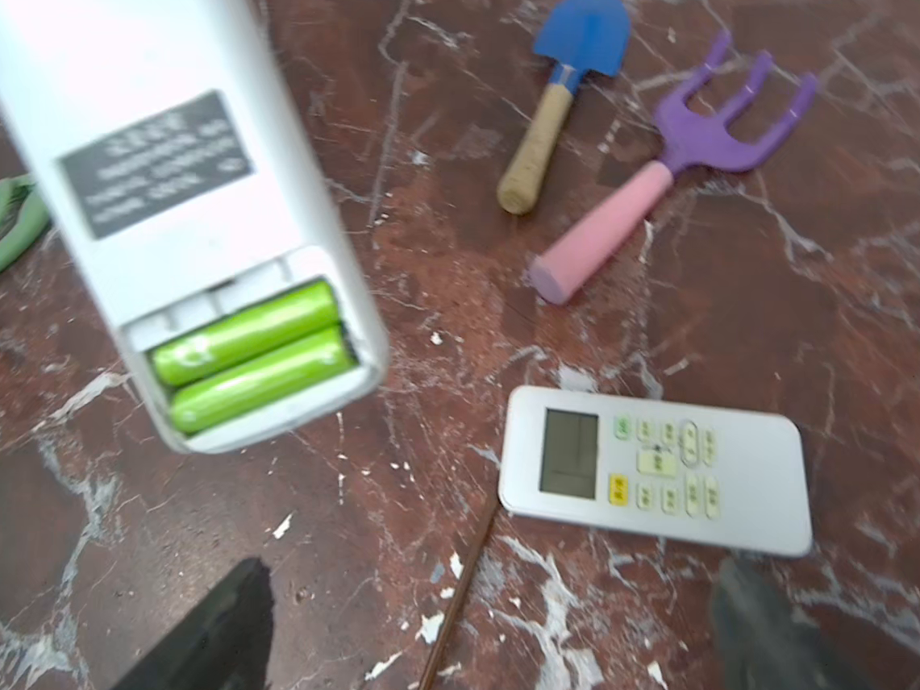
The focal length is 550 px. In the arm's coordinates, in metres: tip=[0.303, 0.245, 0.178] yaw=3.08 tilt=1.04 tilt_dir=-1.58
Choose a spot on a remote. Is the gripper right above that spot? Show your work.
Remote: at (659, 467)
Going straight down, the gripper lands at: (514, 622)
Gap right in the picture: about 0.067 m
Gap up in the picture: about 0.052 m
Picture right, in the arm's axes = (cos(yaw), sin(yaw)) = (cos(3.08), sin(3.08)) = (-0.998, 0.062)
Picture up, in the arm's axes = (-sin(yaw), cos(yaw)) = (-0.062, -0.998)
Move = gap right * picture right + gap up * picture up = 0.067 * (-0.998, 0.062) + 0.052 * (-0.062, -0.998) = (-0.070, -0.048) m
New position = tip + move = (0.303, 0.245) + (-0.070, -0.048) = (0.233, 0.197) m
Distance to move = sqrt((-0.070)^2 + (-0.048)^2) = 0.085 m
Lined up (within 0.02 m)? 0.085 >= 0.02, so no
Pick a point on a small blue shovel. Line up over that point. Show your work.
Small blue shovel: at (583, 35)
Going straight down, the gripper lands at: (514, 622)
Gap right in the picture: about 0.063 m
Gap up in the picture: about 0.336 m
Picture right, in the arm's axes = (cos(yaw), sin(yaw)) = (cos(3.08), sin(3.08)) = (-0.998, 0.062)
Picture up, in the arm's axes = (-sin(yaw), cos(yaw)) = (-0.062, -0.998)
Move = gap right * picture right + gap up * picture up = 0.063 * (-0.998, 0.062) + 0.336 * (-0.062, -0.998) = (-0.084, -0.331) m
New position = tip + move = (0.303, 0.245) + (-0.084, -0.331) = (0.219, -0.086) m
Distance to move = sqrt((-0.084)^2 + (-0.331)^2) = 0.341 m
Lined up before the move (within 0.02 m)? 0.341 >= 0.02, so no
